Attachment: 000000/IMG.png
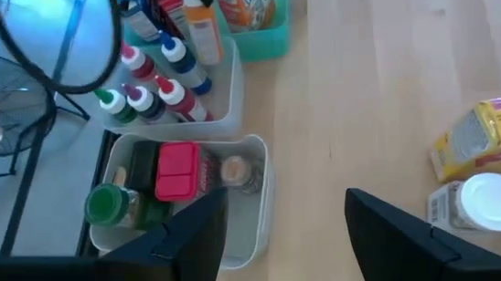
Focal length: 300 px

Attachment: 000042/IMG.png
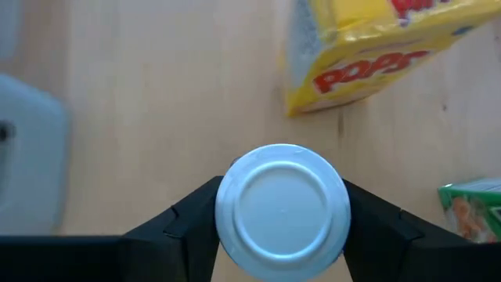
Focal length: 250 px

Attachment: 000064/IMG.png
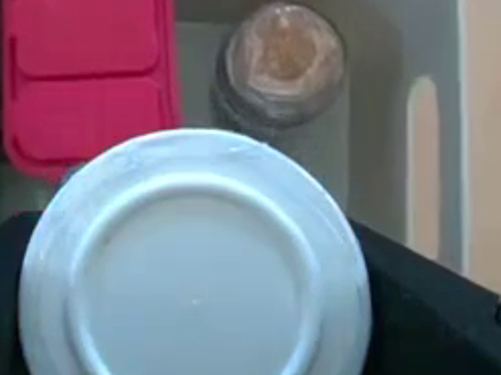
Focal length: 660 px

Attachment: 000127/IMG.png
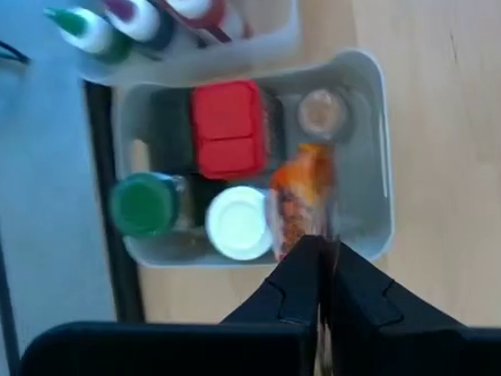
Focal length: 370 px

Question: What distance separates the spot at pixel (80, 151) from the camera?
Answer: 1416 mm

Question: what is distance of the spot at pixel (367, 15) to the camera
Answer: 298 mm

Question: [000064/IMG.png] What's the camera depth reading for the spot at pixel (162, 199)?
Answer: 84 mm

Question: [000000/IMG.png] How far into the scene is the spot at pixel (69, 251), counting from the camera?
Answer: 1379 mm

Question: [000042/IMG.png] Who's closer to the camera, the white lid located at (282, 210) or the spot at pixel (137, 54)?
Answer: the white lid located at (282, 210)

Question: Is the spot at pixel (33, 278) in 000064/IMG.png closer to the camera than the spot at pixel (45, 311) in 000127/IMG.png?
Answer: yep

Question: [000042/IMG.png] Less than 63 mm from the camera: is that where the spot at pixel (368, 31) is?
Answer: nope

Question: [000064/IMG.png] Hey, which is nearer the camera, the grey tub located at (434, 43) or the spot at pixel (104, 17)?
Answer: the spot at pixel (104, 17)

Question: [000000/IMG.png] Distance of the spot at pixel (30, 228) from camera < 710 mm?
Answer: nope

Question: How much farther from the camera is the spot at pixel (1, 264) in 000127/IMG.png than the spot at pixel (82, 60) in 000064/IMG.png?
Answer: 1391 mm

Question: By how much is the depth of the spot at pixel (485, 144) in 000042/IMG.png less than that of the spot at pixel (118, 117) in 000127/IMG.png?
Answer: 81 mm

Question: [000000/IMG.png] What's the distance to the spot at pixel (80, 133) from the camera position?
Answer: 1615 mm

